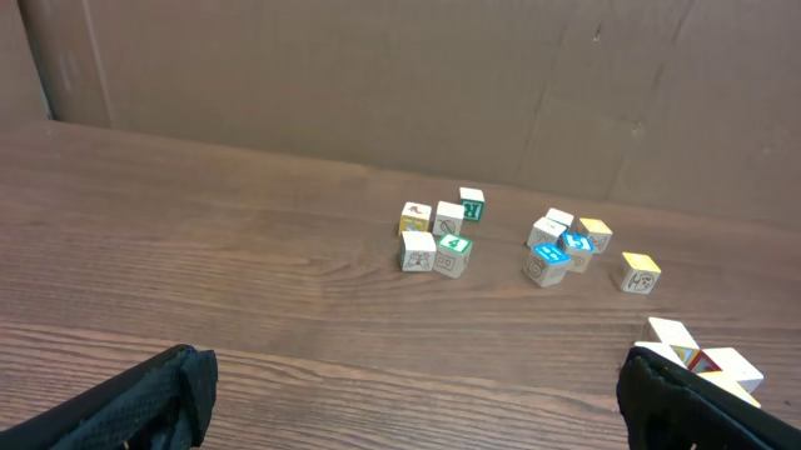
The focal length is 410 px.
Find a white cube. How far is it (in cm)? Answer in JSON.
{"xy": [454, 245], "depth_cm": 40.0}
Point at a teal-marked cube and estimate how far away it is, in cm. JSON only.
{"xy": [471, 194], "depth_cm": 50.8}
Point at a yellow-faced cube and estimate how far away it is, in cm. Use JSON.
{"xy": [591, 226], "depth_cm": 47.7}
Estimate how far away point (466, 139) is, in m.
0.606
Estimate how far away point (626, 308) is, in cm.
40.0
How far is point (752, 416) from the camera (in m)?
0.061
